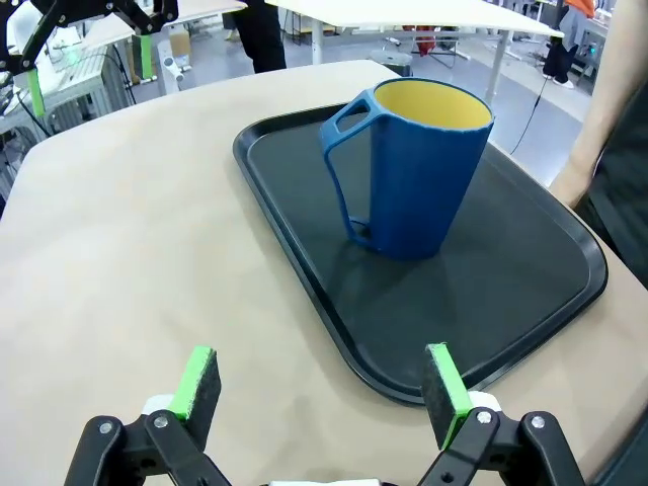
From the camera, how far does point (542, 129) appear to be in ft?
7.498

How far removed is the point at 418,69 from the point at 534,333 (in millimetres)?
3062

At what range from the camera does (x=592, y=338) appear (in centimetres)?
22.8

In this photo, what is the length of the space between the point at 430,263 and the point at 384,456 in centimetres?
14.8

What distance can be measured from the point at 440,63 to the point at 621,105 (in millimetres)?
3051

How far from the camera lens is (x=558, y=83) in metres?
3.078

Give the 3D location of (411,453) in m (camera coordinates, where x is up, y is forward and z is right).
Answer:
(-0.114, 0.183, 0.049)

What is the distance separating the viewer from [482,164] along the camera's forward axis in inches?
14.47

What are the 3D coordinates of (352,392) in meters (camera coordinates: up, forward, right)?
(-0.084, 0.209, 0.017)

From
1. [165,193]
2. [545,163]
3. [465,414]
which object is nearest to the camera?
[465,414]

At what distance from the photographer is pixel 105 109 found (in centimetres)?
114.8

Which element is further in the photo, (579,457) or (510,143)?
(510,143)

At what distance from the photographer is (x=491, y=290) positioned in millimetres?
257

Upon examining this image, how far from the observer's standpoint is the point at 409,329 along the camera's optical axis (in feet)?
0.771

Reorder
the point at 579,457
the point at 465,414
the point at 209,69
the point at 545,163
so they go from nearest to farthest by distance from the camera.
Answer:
the point at 465,414 → the point at 579,457 → the point at 545,163 → the point at 209,69

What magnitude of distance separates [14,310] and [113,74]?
64.13 inches

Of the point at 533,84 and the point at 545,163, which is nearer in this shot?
the point at 545,163

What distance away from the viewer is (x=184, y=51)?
8.996 ft

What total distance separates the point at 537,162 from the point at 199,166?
2224 millimetres

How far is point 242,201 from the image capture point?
32.0 centimetres

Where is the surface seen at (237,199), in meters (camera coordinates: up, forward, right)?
(0.048, 0.322, -0.079)

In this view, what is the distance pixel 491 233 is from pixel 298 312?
180 mm

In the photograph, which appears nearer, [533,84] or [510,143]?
[510,143]
